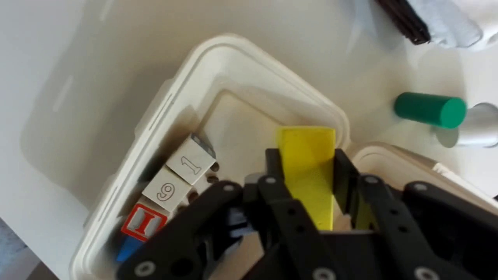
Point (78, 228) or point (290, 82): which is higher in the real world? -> point (290, 82)
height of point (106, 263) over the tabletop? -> 2.8 cm
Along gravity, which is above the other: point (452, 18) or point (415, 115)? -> point (452, 18)
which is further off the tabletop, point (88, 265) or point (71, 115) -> point (88, 265)
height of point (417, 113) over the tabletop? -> 3.2 cm
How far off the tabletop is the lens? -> 26.8 cm
